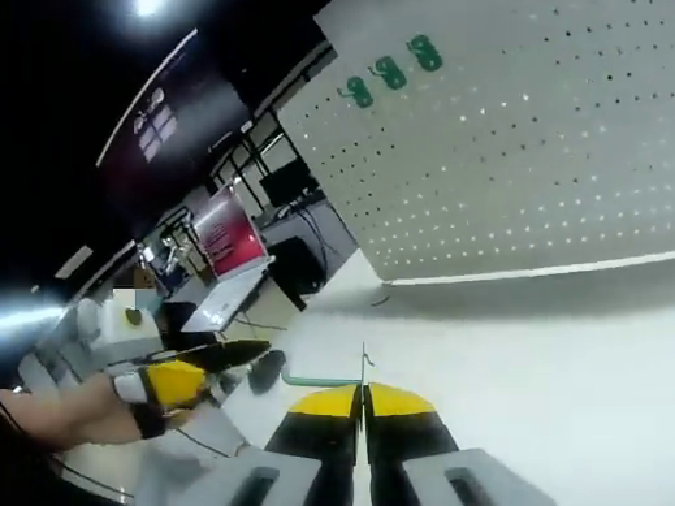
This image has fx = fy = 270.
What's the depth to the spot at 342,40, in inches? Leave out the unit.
91

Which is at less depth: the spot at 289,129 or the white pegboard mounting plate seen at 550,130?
white pegboard mounting plate seen at 550,130

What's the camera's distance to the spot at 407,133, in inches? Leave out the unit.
12

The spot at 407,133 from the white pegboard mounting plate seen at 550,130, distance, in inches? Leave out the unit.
7

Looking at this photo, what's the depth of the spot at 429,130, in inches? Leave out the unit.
11

